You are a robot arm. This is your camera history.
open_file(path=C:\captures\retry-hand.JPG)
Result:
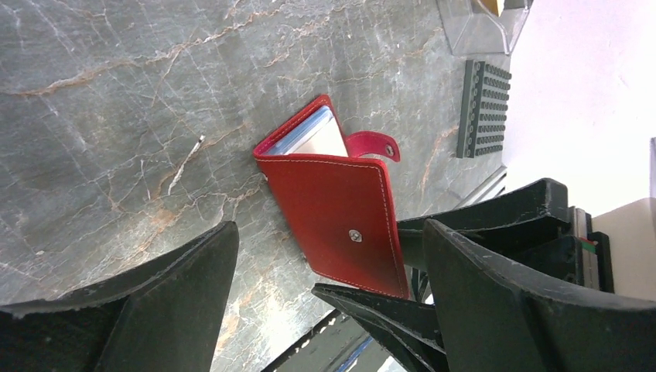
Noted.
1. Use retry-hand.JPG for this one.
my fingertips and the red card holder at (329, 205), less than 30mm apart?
no
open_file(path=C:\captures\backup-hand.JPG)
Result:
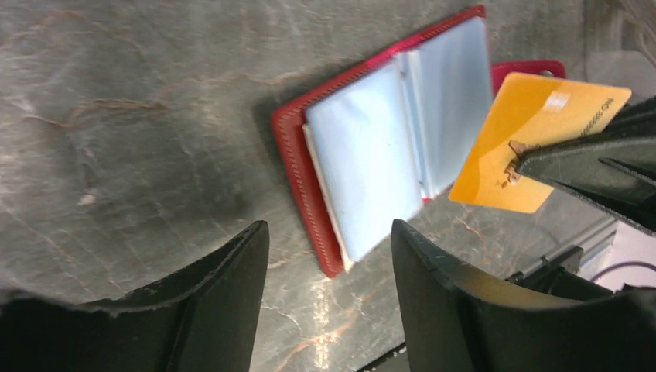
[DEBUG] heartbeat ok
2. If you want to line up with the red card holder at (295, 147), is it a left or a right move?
left
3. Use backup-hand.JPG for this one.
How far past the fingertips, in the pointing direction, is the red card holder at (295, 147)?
roughly 26mm
